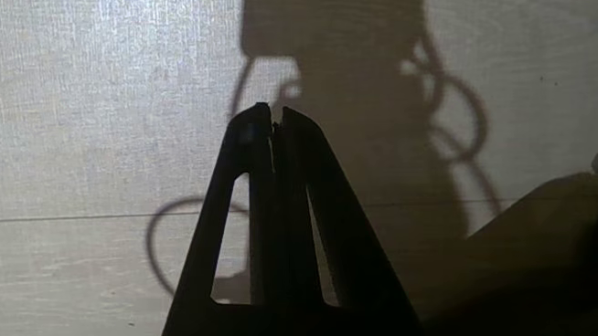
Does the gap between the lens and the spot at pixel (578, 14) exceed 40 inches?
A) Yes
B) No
B)
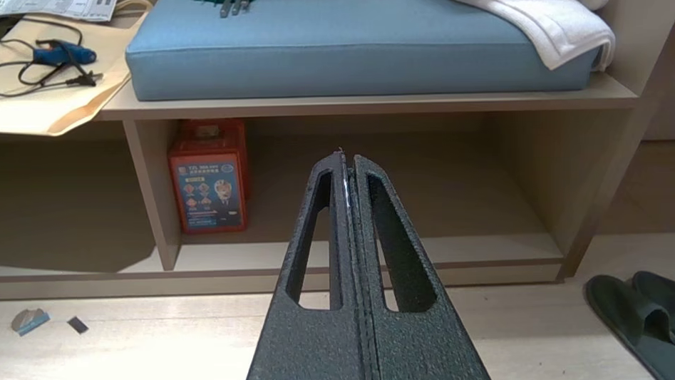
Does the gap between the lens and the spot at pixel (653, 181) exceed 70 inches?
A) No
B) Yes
A)
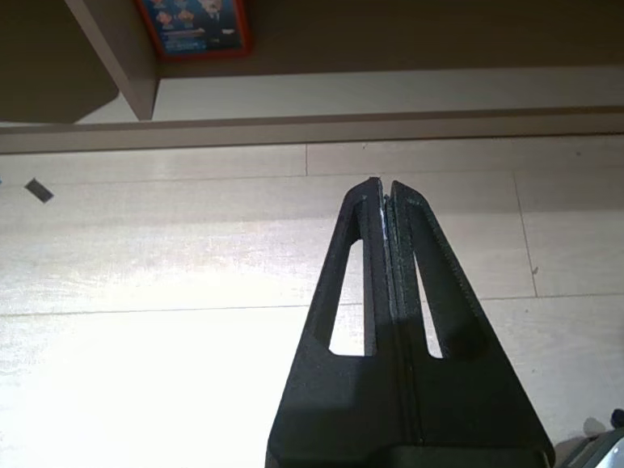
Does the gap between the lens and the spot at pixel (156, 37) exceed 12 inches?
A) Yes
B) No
A)
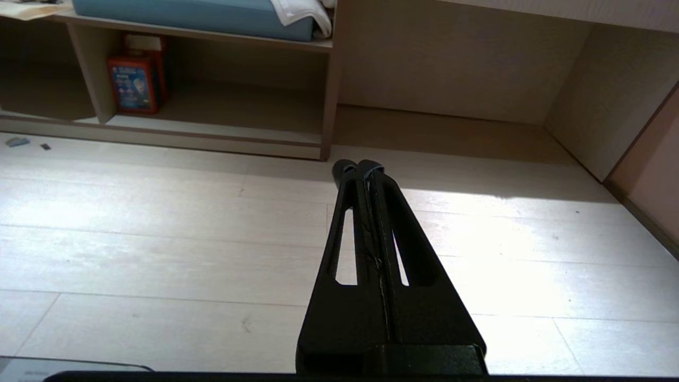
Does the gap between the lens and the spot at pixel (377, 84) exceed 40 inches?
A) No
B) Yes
B)
